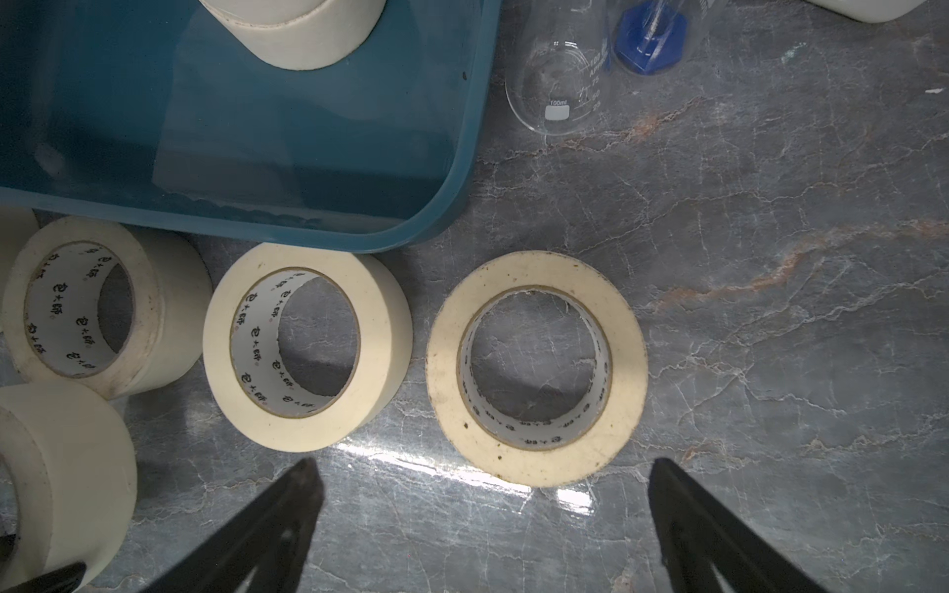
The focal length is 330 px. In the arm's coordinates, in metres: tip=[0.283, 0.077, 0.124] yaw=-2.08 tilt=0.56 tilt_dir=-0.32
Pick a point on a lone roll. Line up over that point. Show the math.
Lone roll: pixel (536, 367)
Spot straight below the gripper: (504, 390)
Error right in the image ≈ 0.021 m
Error up in the image ≈ 0.014 m
Image right, in the arm's axes = (cos(yaw), sin(yaw)) = (cos(-2.08), sin(-2.08)) = (-0.487, -0.873)
Image up, in the arm's axes = (-sin(yaw), cos(yaw)) = (0.873, -0.487)
Move = error right × image right + error up × image up = 0.021 × (-0.487, -0.873) + 0.014 × (0.873, -0.487) = (0.002, -0.025) m
New position = tip + move = (0.283, 0.077) + (0.002, -0.025) = (0.285, 0.052) m
Distance to move = √(0.002² + (-0.025)²) = 0.025 m
Lined up to begin with (within 0.02 m)? 0.025 ≥ 0.02, so no
